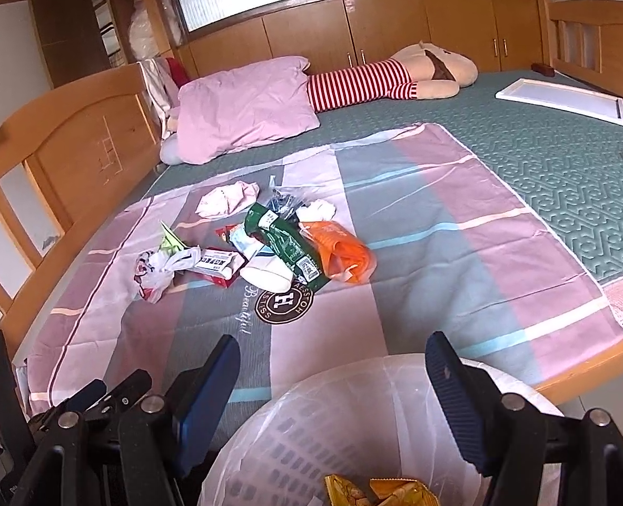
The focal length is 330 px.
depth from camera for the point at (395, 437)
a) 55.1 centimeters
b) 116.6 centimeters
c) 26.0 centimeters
c) 26.0 centimeters
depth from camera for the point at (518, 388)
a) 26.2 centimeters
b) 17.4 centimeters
b) 17.4 centimeters
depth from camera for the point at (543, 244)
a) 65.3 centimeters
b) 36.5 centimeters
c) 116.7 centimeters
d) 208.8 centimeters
b) 36.5 centimeters
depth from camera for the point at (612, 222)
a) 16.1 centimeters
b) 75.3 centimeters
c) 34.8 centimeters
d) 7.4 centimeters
c) 34.8 centimeters
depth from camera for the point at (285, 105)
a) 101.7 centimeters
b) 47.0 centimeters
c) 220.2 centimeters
a) 101.7 centimeters
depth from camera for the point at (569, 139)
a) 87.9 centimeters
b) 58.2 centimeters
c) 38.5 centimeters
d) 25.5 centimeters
b) 58.2 centimeters
